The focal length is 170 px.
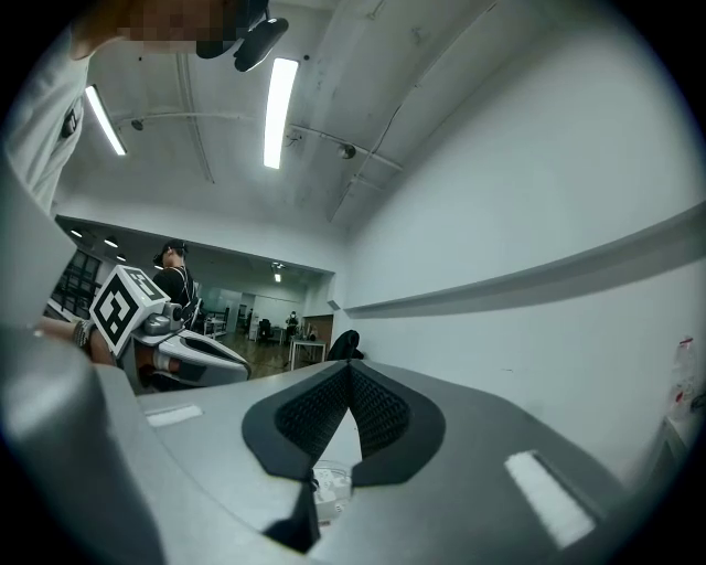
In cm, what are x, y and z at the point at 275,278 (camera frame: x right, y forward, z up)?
(-259.8, 519.4, 0.2)

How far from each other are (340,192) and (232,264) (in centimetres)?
451.4

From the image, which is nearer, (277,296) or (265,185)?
(265,185)

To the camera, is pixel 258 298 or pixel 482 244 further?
pixel 258 298

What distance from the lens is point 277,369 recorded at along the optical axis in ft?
10.598

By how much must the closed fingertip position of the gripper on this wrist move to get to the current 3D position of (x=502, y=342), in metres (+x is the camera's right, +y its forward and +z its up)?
(0.854, 0.610, -0.311)

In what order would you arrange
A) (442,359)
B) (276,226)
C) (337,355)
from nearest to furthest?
(442,359), (337,355), (276,226)

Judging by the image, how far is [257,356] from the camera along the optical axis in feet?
12.437

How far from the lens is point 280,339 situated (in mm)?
5042

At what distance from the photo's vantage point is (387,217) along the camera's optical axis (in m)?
1.931

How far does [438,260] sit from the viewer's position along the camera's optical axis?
1124 millimetres

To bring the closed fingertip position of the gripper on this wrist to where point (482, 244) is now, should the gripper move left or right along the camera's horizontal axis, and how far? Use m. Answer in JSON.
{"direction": "right", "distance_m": 0.759}

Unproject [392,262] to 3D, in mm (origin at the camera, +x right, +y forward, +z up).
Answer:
(403, 1688, 173)

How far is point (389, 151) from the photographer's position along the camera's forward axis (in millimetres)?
1648

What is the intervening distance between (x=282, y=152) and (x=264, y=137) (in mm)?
627

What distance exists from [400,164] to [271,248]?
2321 mm

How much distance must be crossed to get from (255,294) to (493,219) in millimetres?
5879

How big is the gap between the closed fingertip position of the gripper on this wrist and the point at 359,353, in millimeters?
2078

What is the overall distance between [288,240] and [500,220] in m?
2.848

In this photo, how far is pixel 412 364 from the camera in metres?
1.336

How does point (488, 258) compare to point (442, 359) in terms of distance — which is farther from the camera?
point (442, 359)

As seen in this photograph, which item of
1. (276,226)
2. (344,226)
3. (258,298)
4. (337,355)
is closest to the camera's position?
(337,355)

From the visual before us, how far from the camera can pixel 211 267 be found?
14.534 feet

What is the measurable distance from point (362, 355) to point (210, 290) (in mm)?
5483

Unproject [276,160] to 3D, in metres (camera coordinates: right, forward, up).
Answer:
(-0.861, 1.519, 1.321)

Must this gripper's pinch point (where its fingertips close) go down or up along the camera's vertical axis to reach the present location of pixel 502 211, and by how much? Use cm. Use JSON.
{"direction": "up", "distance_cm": 43.0}

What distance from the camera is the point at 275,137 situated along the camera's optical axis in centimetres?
124.3
